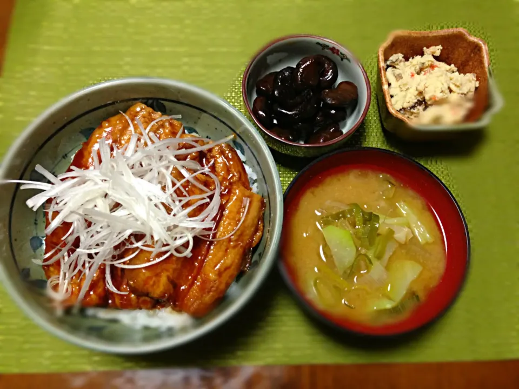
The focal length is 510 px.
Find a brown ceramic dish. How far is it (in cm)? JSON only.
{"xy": [291, 57], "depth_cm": 35.2}
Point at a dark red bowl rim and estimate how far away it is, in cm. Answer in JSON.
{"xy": [331, 317], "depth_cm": 29.3}
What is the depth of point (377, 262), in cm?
31.4
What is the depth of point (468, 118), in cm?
33.9
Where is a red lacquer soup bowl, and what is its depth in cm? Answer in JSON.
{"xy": [438, 210], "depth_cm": 33.2}
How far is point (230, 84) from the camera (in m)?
0.36
